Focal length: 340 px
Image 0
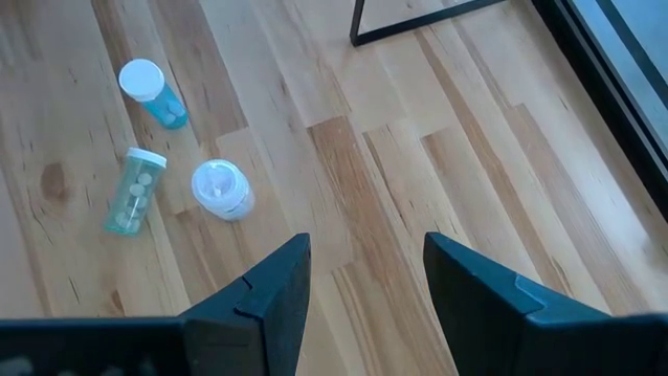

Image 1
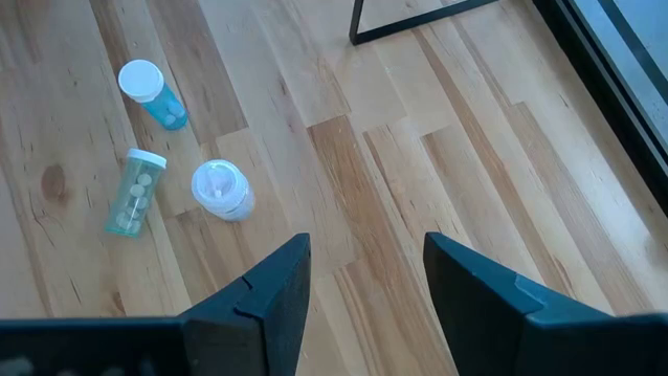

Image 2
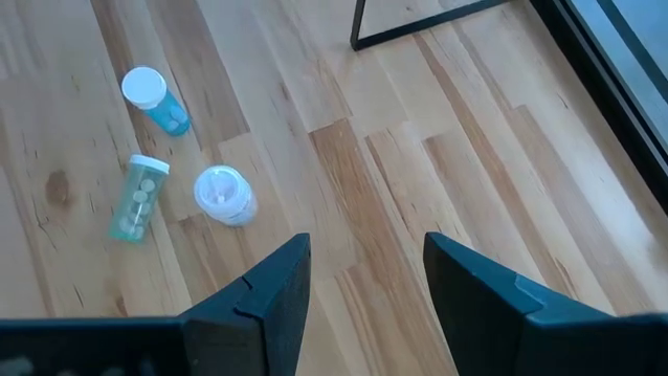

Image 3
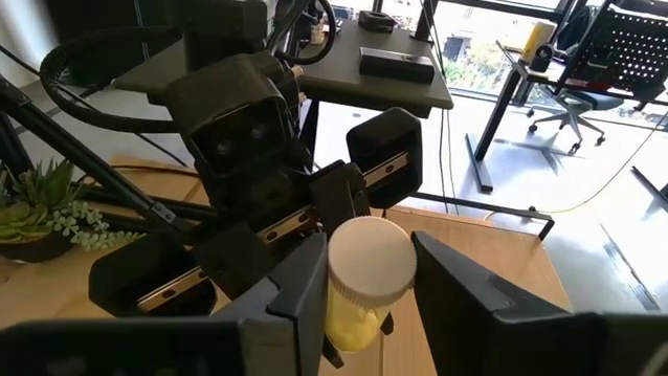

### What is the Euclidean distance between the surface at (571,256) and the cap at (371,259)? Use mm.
roughly 2213 millimeters

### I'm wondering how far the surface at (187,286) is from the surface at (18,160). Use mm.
roughly 476 millimeters

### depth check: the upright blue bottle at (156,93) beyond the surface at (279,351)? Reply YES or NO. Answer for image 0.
YES

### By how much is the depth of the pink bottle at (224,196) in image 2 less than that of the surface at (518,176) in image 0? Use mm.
86 millimeters

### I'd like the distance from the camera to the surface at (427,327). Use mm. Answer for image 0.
roughly 267 millimeters

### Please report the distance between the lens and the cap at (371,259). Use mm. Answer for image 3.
roughly 97 millimeters

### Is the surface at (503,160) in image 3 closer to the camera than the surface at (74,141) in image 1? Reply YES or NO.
NO

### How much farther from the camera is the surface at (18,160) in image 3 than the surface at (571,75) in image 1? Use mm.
135 millimeters

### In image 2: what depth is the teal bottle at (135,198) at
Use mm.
roughly 258 millimeters

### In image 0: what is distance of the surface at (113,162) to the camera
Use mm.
roughly 271 millimeters

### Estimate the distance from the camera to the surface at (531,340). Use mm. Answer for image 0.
roughly 57 millimeters

